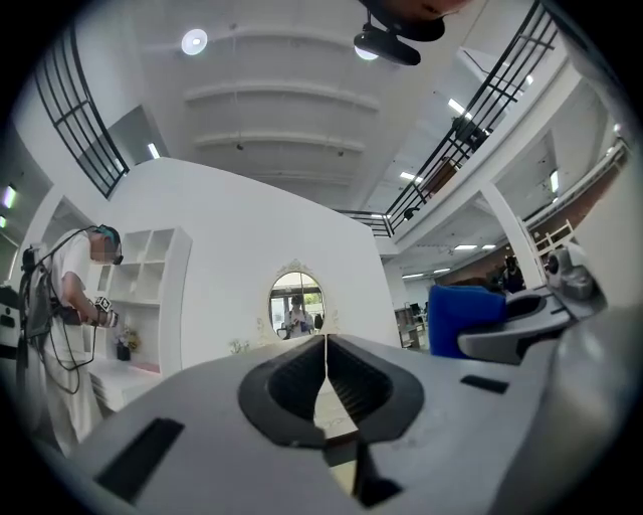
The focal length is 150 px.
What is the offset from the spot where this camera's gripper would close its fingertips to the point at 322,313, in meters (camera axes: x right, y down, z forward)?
(-0.022, 0.395, 1.080)

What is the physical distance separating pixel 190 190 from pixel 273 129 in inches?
134.60

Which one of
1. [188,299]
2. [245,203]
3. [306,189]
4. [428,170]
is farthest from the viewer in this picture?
[306,189]

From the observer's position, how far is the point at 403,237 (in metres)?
3.520

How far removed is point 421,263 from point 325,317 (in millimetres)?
5216

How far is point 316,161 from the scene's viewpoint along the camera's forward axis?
4.400 m

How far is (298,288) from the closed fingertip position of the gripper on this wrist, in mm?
1164

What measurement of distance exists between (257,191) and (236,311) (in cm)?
128.9

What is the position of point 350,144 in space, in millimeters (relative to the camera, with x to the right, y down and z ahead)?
(808, -3493, 3956)

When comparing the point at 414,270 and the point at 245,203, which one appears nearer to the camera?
the point at 245,203

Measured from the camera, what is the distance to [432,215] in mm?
2665

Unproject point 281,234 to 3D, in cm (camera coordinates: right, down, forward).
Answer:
(-39.7, -22.3, 139.4)

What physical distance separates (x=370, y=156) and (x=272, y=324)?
17.386ft

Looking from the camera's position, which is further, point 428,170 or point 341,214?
point 428,170

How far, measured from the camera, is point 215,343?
0.922 m

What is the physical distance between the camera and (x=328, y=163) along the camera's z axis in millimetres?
4491

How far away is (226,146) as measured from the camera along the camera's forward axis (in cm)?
343.3

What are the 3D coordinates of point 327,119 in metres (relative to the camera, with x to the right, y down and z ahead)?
(0.090, -3.797, 3.264)

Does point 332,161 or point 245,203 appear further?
point 332,161

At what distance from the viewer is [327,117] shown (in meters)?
3.215

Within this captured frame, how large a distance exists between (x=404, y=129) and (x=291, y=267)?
495.4 centimetres

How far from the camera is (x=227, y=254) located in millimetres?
1207

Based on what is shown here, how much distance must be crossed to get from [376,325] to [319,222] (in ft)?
3.765

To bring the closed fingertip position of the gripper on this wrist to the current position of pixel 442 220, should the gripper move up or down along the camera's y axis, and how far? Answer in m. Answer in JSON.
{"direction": "up", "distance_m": 0.793}

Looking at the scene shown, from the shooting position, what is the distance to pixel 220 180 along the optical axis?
153.3 cm

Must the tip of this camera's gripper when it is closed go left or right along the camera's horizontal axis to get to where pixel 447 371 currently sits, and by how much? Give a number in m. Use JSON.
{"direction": "right", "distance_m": 0.046}

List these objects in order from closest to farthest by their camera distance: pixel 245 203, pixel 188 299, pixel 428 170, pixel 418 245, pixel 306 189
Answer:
pixel 188 299 < pixel 245 203 < pixel 428 170 < pixel 418 245 < pixel 306 189
